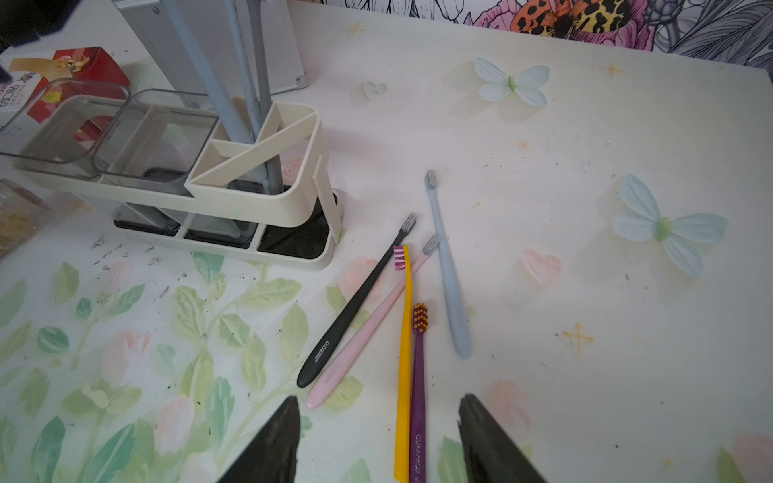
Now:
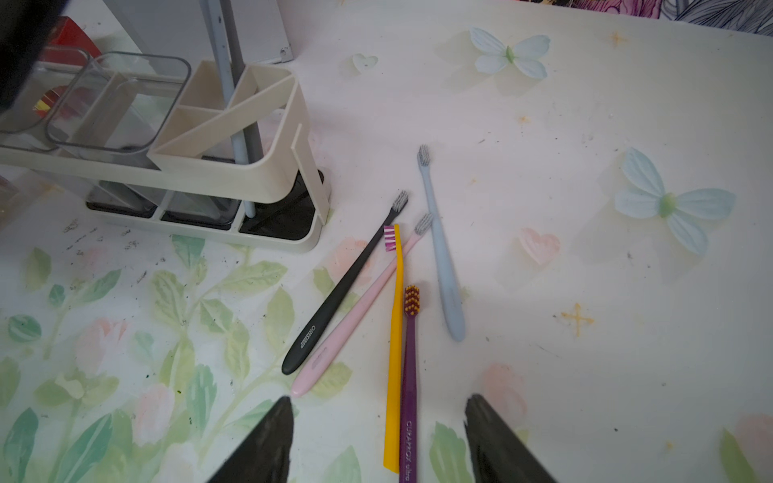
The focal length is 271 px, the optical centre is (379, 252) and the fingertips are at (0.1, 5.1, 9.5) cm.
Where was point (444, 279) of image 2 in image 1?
[450, 298]
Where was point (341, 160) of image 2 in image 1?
[353, 181]
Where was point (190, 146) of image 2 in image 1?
[220, 176]
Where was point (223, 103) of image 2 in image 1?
[252, 137]
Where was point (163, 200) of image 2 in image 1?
[186, 219]
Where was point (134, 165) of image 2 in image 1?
[170, 192]
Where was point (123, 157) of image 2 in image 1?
[160, 185]
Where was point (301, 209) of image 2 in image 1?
[316, 229]
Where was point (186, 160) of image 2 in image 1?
[218, 190]
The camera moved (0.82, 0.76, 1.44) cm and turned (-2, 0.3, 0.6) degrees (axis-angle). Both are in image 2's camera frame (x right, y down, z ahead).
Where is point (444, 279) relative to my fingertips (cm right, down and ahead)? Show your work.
Same point in image 1: (450, 298)
Lens distortion: small
Without the rotation = (450, 298) rotated by (2, -0.3, -0.6) degrees = (449, 288)
Disparity in y = 288 - 279 = 9 px, too small to triangulate
Estimated depth ≈ 24.0 cm
Right of the camera = (x - centre x) · depth / focal length = (444 - 379) · 24.0 / 271 = 5.8 cm
Down from the camera = (y - centre y) · depth / focal length = (279 - 252) · 24.0 / 271 = 2.4 cm
Offset = (right, down, depth) - fingertips = (5.8, 2.4, 24.0) - (0.1, 5.1, 9.5) = (5.7, -2.7, 14.5) cm
Between the fingers? no
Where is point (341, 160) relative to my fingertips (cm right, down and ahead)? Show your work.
Same point in image 1: (353, 181)
Lens distortion: small, but non-square pixels can throw off triangulation
Estimated depth ≈ 29.6 cm
Right of the camera ≈ -4.1 cm
Down from the camera ≈ -9.3 cm
Offset = (right, down, depth) - fingertips = (-4.1, -9.3, 29.6) - (0.1, 5.1, 9.5) = (-4.2, -14.4, 20.1) cm
Between the fingers? no
